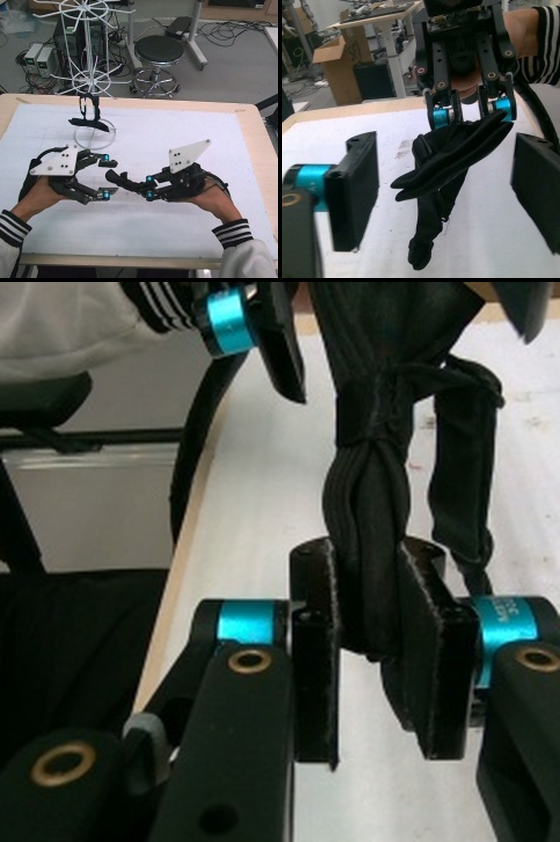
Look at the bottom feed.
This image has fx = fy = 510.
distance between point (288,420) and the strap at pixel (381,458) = 339 millimetres.
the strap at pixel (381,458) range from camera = 85 millimetres.
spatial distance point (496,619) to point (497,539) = 242 millimetres.
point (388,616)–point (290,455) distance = 303 millimetres.
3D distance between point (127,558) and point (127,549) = 30 millimetres.
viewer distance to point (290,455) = 376 millimetres.
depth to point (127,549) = 1213 millimetres.
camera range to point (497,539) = 295 millimetres.
